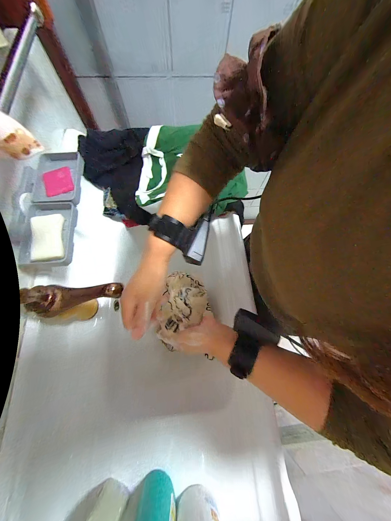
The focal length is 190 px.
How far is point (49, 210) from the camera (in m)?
0.369
